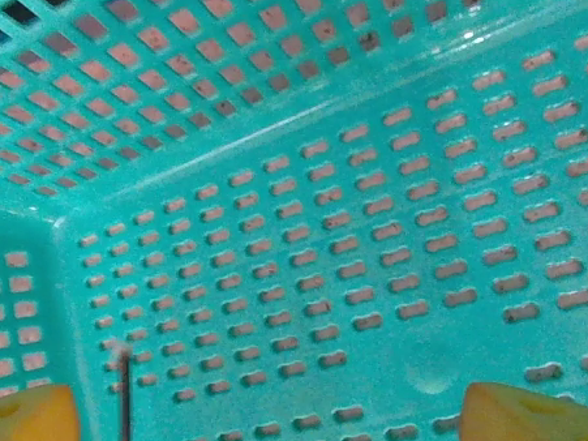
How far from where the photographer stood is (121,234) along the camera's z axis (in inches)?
8.10

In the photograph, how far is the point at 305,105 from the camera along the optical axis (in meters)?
0.18

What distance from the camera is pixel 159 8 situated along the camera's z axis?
132 millimetres

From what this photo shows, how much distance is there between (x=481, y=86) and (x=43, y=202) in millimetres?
172

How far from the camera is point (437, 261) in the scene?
165 millimetres

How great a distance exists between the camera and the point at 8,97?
0.15 m

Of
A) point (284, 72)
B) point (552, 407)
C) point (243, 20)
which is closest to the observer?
point (552, 407)

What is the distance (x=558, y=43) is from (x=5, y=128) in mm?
176

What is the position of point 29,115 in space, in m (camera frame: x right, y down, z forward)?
(-0.086, -0.034, 0.159)

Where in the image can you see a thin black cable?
[125,424]

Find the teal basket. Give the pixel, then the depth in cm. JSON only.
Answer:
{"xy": [271, 163], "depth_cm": 18.7}

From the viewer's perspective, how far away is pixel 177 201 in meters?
0.20

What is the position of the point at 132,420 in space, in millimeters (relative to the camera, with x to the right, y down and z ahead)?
(-64, 79, 197)

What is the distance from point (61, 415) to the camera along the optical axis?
0.09 m

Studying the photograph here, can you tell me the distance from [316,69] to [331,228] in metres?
0.05

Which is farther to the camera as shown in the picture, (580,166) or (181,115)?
(181,115)

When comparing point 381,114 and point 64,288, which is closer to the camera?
point 381,114

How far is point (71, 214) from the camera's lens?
21.3cm

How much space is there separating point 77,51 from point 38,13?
0.02m
